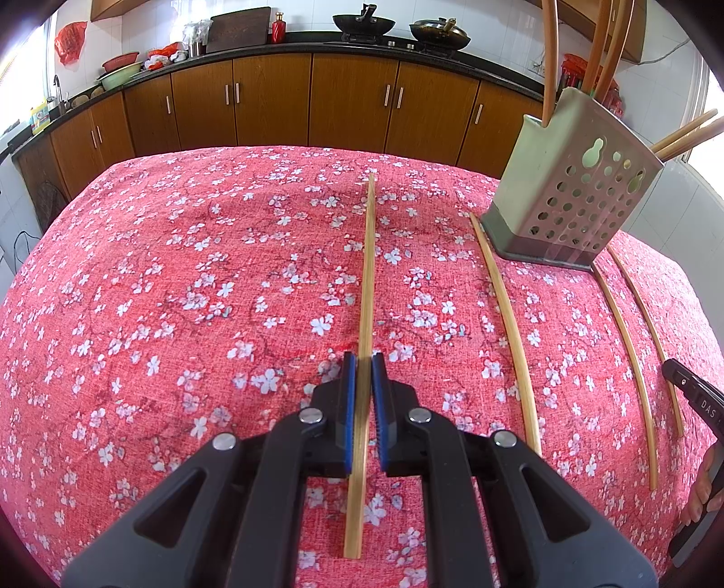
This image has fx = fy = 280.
The point at <366, 422> closer than 5 centimeters to the lens? Answer: no
Quick check: how far is the point at <510, 254> from the point at <275, 248>? [cm] Roughly is fine. Answer: 18 centimeters
distance camera the point at <466, 203>
[cm] Roughly is fine. Answer: 24 centimeters
